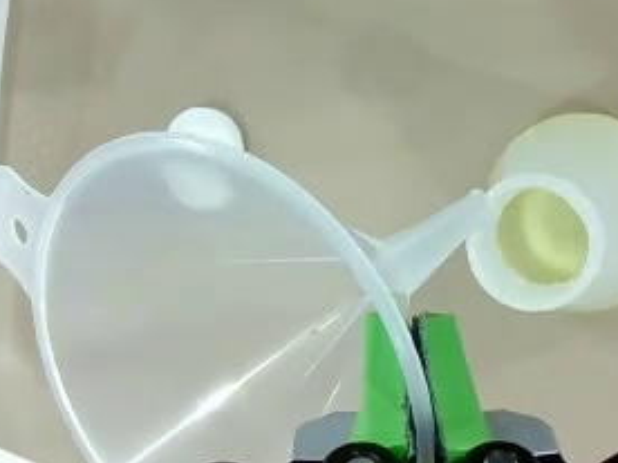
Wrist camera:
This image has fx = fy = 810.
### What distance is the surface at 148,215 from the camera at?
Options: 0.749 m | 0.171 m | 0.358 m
0.171 m

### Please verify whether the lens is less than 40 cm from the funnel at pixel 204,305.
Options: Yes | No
Yes

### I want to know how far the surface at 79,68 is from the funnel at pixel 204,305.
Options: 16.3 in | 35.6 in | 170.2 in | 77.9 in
16.3 in

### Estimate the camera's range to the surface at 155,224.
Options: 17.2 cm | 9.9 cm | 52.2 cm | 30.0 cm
17.2 cm

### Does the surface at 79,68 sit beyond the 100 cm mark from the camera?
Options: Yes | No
No

